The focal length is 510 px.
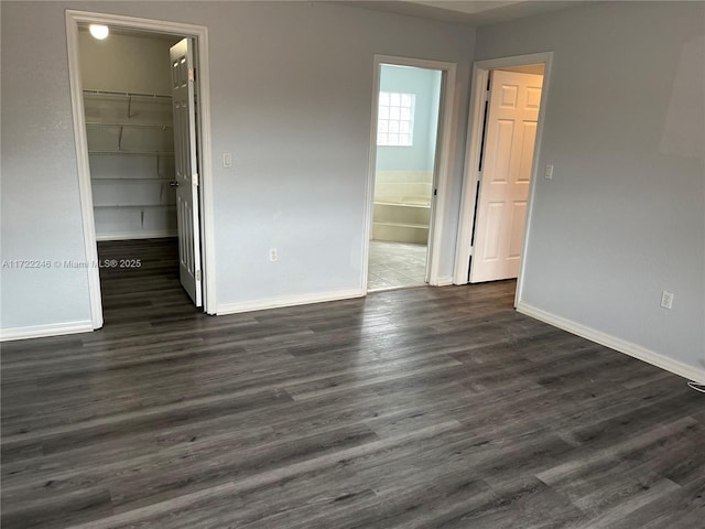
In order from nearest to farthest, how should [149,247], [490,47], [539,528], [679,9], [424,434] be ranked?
1. [539,528]
2. [424,434]
3. [679,9]
4. [490,47]
5. [149,247]

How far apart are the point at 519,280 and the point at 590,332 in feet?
2.56

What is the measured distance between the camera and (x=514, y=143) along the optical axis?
502cm

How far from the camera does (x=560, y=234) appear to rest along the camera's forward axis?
4.13 meters

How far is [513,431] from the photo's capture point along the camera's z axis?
2639mm

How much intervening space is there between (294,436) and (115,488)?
811 millimetres

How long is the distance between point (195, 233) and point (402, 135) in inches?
197

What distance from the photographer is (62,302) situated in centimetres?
357

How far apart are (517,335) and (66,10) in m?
3.79

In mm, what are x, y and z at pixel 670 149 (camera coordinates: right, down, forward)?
(2066, -748, 3311)

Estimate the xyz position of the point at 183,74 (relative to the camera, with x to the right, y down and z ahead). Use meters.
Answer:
(-1.30, -1.46, 3.91)

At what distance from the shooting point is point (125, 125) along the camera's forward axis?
656 cm

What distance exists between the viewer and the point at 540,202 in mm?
4266

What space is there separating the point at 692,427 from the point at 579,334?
1291mm

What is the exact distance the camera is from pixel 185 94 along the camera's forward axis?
3.88 metres

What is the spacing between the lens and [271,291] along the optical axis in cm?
432

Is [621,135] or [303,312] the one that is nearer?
[621,135]

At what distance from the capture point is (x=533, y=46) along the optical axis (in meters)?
4.18

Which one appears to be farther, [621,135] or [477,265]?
[477,265]

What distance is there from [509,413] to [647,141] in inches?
82.5

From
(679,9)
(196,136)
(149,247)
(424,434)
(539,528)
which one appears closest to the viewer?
(539,528)

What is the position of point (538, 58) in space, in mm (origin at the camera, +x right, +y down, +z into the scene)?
(1509, -1670, 4141)

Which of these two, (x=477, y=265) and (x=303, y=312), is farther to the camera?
(x=477, y=265)
